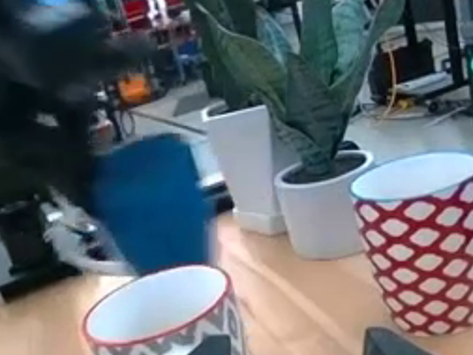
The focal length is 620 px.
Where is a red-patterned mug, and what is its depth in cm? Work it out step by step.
Location: (434, 252)
Endpoints: (430, 155), (472, 323)
Size in pixels = sqrt((472 - 430)^2 + (323 - 155)^2) = 173 px
True size: about 11.4 cm
Depth = focal length * true size / size in pixels = 620 * 11.4 / 173 = 40.9 cm
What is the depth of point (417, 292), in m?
0.391
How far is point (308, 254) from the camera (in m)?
0.577
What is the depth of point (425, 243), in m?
0.369
